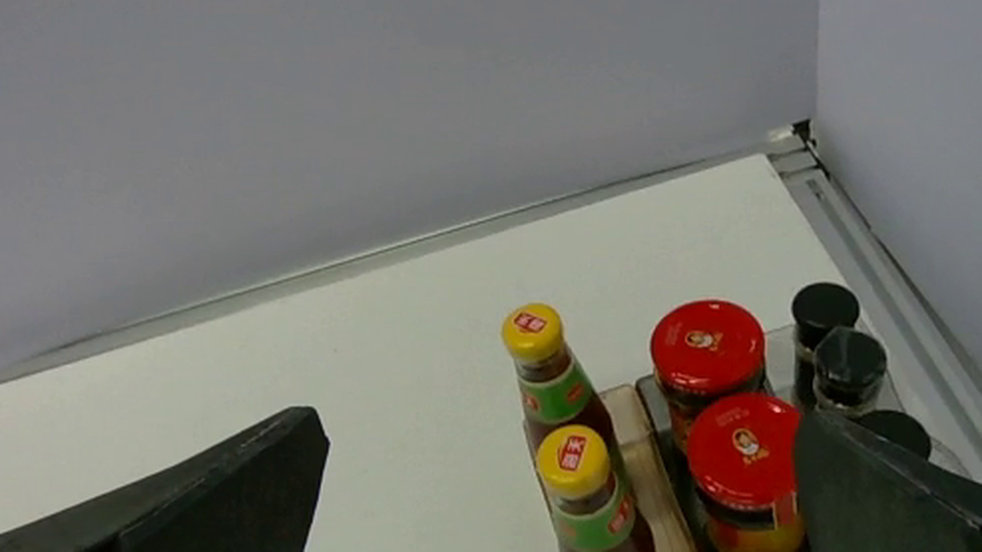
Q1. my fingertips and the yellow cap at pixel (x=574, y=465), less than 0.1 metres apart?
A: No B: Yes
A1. A: No

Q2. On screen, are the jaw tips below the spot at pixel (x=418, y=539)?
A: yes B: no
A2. B: no

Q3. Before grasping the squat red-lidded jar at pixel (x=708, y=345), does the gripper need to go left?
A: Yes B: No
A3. B: No

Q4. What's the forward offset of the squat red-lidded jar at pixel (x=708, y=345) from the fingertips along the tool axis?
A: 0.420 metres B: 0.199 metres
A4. B: 0.199 metres

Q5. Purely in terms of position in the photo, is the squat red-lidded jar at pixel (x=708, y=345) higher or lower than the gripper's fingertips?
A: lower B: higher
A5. B: higher

